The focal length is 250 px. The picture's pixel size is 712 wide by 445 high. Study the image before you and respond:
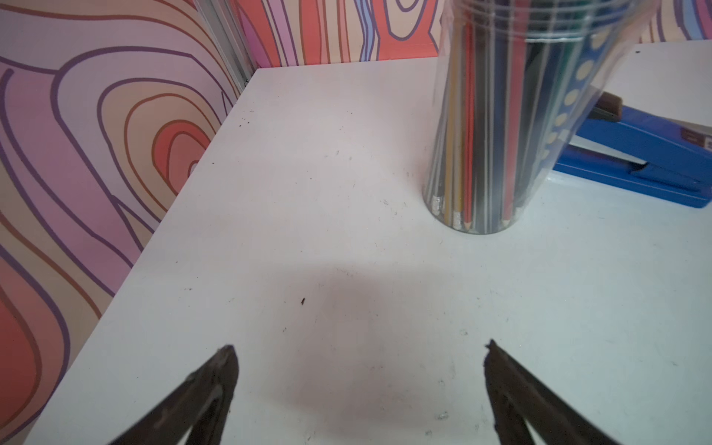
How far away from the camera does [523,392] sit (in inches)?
2.82

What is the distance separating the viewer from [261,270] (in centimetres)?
21.4

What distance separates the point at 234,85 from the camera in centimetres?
42.2

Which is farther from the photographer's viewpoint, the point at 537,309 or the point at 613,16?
the point at 537,309

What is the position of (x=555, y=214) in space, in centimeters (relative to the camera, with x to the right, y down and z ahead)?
(16.5, -0.4, 20.8)

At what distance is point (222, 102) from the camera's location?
0.40 m

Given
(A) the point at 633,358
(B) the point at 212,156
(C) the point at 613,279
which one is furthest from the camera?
(B) the point at 212,156

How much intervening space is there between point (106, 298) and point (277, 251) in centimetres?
18.8

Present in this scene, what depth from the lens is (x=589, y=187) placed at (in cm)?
21.7

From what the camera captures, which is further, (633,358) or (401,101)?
(401,101)

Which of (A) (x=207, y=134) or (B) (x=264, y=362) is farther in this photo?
(A) (x=207, y=134)

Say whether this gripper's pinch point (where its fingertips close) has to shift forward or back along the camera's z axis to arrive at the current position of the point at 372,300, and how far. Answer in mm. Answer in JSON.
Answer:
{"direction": "forward", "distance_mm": 92}

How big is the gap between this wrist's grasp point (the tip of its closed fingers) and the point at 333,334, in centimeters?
8.9

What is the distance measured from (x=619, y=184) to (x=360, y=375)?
0.835 ft

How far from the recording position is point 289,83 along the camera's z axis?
0.38m

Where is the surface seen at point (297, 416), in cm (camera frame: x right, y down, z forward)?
(-3.8, 11.5, 15.5)

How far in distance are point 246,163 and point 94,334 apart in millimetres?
194

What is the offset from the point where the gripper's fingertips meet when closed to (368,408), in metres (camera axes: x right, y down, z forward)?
(0.006, 0.058, 0.057)

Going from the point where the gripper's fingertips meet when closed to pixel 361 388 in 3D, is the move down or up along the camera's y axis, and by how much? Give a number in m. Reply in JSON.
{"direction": "down", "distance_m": 0.051}

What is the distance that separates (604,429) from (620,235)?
130 millimetres

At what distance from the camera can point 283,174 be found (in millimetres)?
275

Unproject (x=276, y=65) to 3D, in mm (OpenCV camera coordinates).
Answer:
(-142, -250, 433)

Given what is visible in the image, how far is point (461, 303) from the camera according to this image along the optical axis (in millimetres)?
179

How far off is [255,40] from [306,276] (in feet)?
1.30

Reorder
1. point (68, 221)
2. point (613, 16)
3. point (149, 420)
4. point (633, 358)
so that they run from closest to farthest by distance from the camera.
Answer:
point (149, 420) < point (613, 16) < point (633, 358) < point (68, 221)

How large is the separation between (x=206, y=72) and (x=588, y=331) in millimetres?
503

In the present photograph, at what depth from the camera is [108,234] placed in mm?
250
